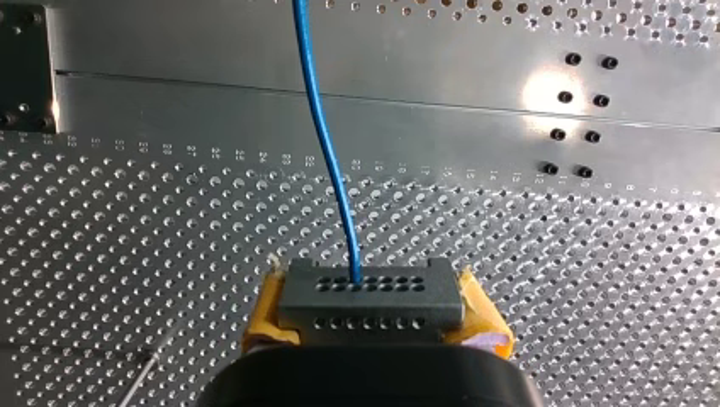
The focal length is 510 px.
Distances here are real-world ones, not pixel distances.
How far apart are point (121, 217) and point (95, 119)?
86mm

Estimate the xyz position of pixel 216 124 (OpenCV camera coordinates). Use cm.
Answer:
(-12.2, -7.8, 42.8)

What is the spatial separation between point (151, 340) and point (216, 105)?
235 mm

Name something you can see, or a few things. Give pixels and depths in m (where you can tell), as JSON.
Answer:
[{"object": "dark grey rectangular connector", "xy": [371, 299]}, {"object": "silver perforated metal table", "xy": [128, 221], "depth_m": 0.452}]

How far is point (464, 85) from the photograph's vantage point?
420mm

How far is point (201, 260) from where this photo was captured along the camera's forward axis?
46.5cm

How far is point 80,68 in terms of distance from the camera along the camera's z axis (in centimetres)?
41.3

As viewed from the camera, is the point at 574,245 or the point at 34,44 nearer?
the point at 34,44

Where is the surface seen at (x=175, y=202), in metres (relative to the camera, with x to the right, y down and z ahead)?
(-0.163, -0.013, 0.448)

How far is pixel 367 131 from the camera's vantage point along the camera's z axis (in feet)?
1.411

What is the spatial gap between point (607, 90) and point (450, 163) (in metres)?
0.139

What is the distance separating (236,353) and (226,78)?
0.843 feet

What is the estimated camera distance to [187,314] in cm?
48.2

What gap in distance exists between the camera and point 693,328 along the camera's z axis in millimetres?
492

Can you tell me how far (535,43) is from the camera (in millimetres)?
410

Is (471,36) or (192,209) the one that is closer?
(471,36)

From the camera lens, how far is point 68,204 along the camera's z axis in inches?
17.62
